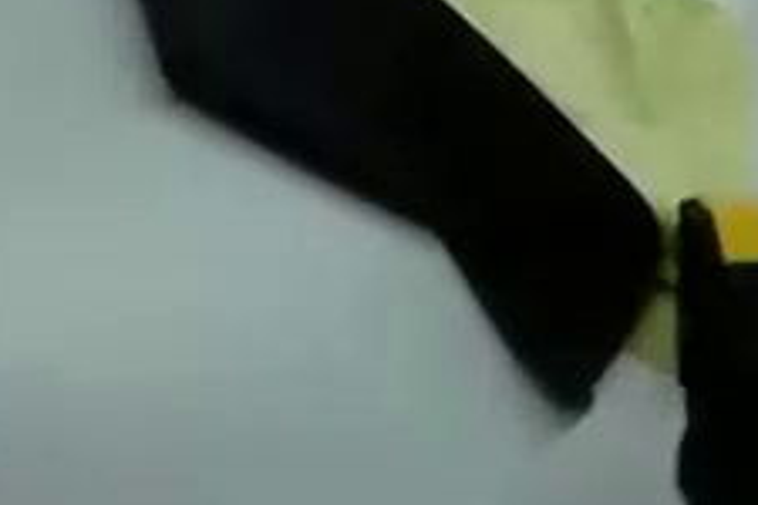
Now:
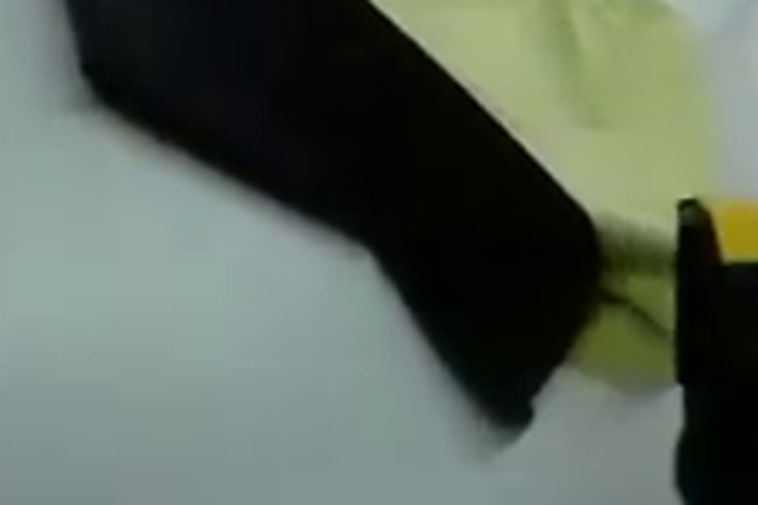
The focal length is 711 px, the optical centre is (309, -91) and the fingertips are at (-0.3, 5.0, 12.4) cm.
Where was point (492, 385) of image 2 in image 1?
[556, 372]
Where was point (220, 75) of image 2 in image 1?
[295, 71]
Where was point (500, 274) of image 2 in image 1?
[564, 264]
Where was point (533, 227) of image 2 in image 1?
[599, 219]
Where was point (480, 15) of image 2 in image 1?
[538, 10]
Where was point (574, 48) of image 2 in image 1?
[627, 44]
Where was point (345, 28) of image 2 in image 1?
[413, 23]
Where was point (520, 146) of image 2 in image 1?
[588, 141]
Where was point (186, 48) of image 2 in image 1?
[257, 44]
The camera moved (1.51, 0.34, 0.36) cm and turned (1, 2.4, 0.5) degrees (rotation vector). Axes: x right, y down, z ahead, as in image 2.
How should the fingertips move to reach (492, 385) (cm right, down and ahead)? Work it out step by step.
Same point in image 1: (556, 372)
Lens distortion: too large to triangulate
Depth by eye: about 17.2 cm
Right of the camera: about 5.5 cm
Down from the camera: about 14.2 cm
From the fingertips = (right, down, depth) - fingertips = (5.5, 14.2, 17.2) - (-0.3, 5.0, 12.4) = (5.8, 9.2, 4.8) cm
Between the fingers? no
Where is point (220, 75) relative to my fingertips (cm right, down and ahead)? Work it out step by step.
Same point in image 1: (295, 71)
Lens distortion: small
Corrected for the turn = (295, 71) rotated by (-1, -2.4, -0.5) degrees = (267, 85)
Shift in x = 267 - 220 = 47 px
Pixels from centre = 267 - 309 = -42 px
Depth = (focal length * move right - pixels from centre * move ahead) / shift = (711 * 1.51 - (-42) * 0.36) / 47 = (1073.61 - (-15.12)) / 47 = 1088.73 / 47 = 23.2 cm
Right of the camera: about -3.0 cm
Down from the camera: about 5.6 cm
From the fingertips = (right, down, depth) - fingertips = (-3.0, 5.6, 23.2) - (-0.3, 5.0, 12.4) = (-2.7, 0.6, 10.8) cm
Between the fingers? no
